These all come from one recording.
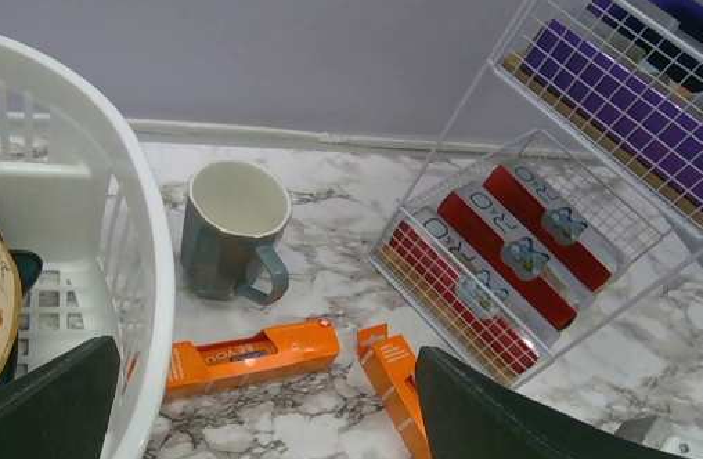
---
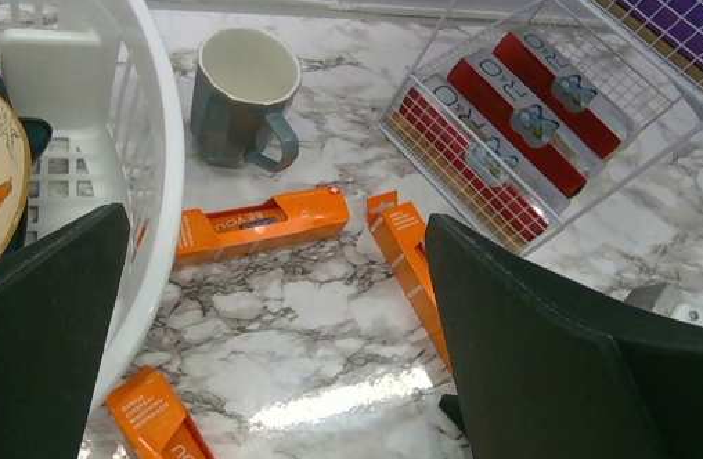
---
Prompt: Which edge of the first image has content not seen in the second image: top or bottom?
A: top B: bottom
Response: A

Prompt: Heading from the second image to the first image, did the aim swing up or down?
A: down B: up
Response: B

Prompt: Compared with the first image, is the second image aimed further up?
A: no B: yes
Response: A

